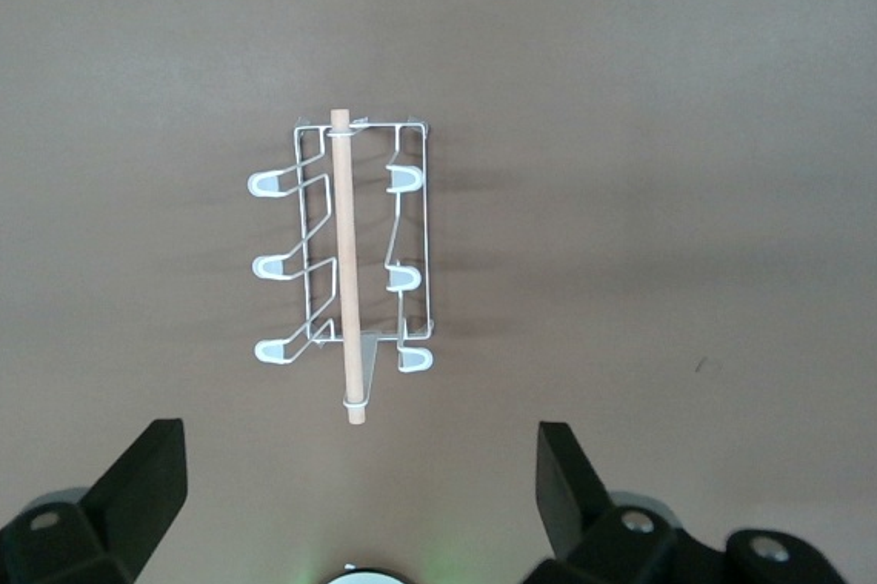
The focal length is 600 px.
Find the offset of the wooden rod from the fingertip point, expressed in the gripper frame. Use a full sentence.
From the current fingertip position, the wooden rod is reached by moving 3.2 centimeters to the left, 12.1 centimeters up and 27.9 centimeters forward.

